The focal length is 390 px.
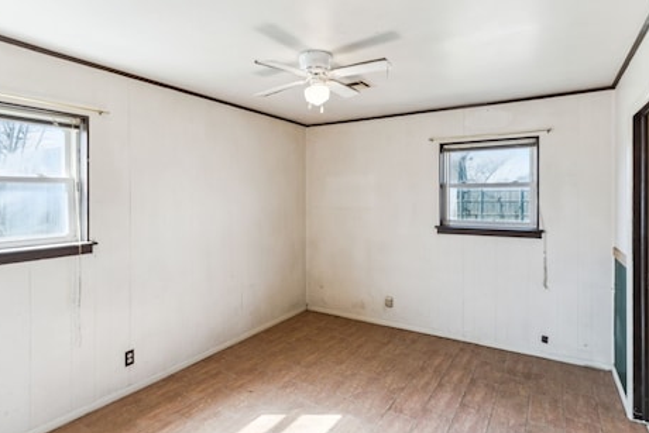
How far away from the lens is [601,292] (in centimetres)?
350

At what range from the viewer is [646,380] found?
8.67 ft

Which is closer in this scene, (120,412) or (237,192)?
(120,412)

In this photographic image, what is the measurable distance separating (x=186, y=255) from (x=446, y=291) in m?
2.68

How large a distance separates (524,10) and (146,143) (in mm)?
2769

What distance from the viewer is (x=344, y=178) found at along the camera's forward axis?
483 cm

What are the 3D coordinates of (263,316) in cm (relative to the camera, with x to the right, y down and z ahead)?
(-70, 113, 447)

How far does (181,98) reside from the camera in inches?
134

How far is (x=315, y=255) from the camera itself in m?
5.13

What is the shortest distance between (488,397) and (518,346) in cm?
107

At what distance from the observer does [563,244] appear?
3.64 meters

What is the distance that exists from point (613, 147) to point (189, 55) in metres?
3.50

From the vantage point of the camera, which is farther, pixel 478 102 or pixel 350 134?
pixel 350 134

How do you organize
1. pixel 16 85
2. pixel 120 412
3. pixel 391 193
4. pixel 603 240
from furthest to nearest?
pixel 391 193
pixel 603 240
pixel 120 412
pixel 16 85

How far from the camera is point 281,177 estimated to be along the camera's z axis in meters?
4.71

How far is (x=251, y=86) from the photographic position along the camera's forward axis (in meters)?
3.31

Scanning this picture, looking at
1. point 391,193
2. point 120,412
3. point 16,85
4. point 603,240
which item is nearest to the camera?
point 16,85

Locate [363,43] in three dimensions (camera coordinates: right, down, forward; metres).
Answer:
(0.24, -1.07, 2.36)

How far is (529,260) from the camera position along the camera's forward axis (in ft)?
12.4

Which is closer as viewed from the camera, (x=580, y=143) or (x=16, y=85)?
(x=16, y=85)

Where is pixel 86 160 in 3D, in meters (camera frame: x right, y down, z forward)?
(-1.69, -0.41, 2.72)

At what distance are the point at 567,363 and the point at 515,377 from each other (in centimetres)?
66

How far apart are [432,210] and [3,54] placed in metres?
3.80
